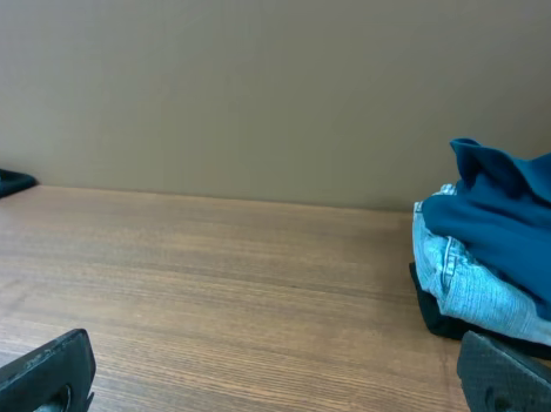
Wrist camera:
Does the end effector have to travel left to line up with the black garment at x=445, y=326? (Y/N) N
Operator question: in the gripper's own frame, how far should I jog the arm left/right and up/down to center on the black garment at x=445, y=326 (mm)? right by 148 mm, down by 174 mm
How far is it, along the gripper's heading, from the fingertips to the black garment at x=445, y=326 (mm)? 204 mm
